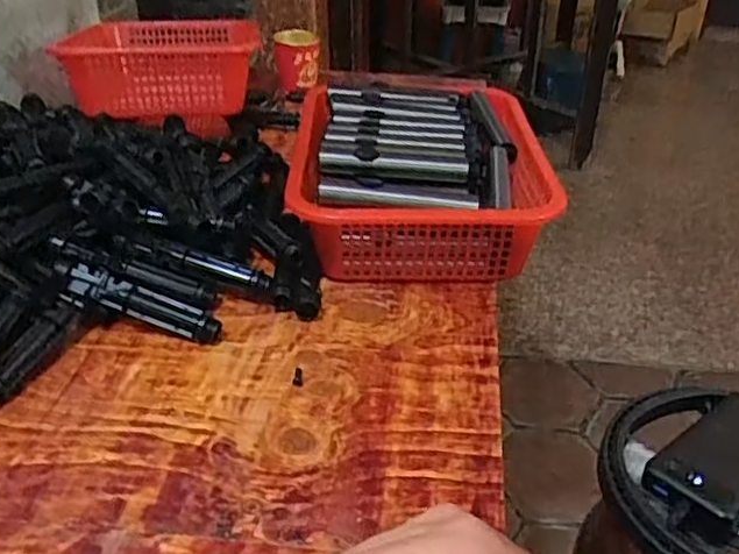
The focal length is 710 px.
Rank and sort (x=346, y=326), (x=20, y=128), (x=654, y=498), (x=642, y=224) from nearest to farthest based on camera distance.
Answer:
(x=654, y=498) < (x=346, y=326) < (x=20, y=128) < (x=642, y=224)

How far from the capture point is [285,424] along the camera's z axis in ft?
1.728

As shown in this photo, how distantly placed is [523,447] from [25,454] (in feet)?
3.298

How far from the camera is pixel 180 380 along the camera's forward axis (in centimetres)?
56.6

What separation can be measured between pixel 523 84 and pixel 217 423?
7.386 ft

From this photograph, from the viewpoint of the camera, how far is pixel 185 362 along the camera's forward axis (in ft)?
1.916

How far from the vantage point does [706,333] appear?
1.616 metres

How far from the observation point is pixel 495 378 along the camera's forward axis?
56.4cm

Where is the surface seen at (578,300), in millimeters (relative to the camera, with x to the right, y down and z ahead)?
(521, 59, 1747)

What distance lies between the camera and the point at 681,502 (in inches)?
20.52

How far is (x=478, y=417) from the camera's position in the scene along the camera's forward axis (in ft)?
1.742

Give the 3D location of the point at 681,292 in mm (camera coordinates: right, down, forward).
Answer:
(785, 40, 1755)

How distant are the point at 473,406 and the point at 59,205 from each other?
1.333 ft

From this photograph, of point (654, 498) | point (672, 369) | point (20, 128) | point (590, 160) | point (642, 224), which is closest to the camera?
point (654, 498)

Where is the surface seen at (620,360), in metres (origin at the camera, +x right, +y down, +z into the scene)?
(0.562, 0.186, 1.567)

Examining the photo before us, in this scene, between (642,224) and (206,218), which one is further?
(642,224)

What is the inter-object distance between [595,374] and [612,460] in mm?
992

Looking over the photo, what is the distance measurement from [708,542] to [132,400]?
0.455 metres

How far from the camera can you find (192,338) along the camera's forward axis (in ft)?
1.973

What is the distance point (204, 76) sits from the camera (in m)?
0.846

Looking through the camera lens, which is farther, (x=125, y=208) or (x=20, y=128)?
(x=20, y=128)

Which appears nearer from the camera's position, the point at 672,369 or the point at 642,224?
the point at 672,369

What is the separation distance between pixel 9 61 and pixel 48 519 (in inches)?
25.62
